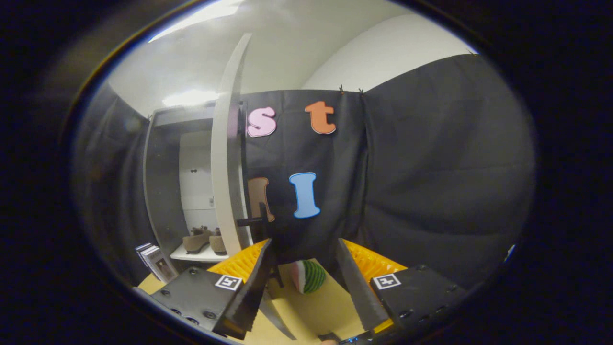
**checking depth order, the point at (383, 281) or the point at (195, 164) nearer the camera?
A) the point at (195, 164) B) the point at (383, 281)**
B

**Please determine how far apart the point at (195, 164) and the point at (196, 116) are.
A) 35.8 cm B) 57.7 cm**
A

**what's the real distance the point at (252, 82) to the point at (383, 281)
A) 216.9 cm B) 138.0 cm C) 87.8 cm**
A

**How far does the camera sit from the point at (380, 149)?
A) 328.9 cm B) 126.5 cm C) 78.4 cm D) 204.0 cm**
C

